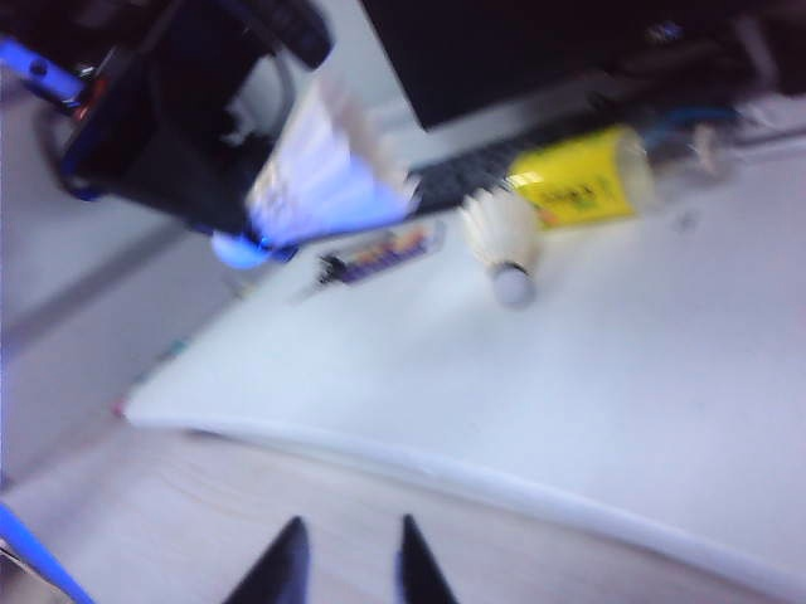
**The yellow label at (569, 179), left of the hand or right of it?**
Right, I think.

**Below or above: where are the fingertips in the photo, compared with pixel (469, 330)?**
In the photo, the fingertips are below pixel (469, 330).

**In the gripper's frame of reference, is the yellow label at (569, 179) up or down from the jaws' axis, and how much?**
Go 2.5in down.

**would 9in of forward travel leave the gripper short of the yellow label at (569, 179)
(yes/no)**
yes

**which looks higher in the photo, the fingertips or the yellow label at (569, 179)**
The yellow label at (569, 179) is higher in the photo.

